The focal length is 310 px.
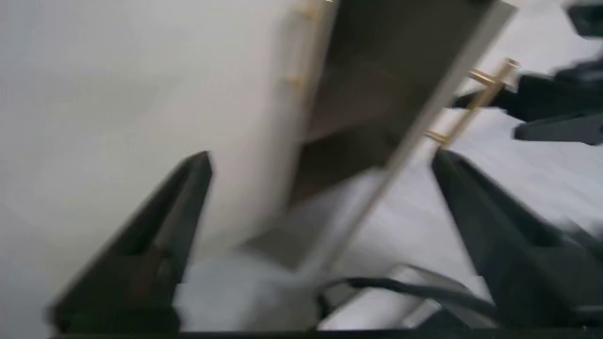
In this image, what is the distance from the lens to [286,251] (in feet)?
2.88

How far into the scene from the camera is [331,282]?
0.86 m

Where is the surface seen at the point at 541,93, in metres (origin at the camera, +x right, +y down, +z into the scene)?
(0.262, -0.087, 0.332)

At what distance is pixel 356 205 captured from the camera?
1.01 m

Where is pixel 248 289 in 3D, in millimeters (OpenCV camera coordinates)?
(-137, 302, 800)

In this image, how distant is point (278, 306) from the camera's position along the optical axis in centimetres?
79.9

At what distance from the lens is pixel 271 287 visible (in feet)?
2.68

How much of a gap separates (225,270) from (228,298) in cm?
7.2

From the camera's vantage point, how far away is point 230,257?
2.735 ft

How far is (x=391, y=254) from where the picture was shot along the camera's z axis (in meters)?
0.95

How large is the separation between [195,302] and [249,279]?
0.14 m

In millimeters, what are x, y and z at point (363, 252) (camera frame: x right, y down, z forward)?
(189, 241, 934)

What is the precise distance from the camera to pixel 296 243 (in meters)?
0.90

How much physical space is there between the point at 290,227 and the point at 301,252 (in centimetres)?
8.1

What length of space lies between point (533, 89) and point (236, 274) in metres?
0.73

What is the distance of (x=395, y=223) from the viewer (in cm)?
101.0
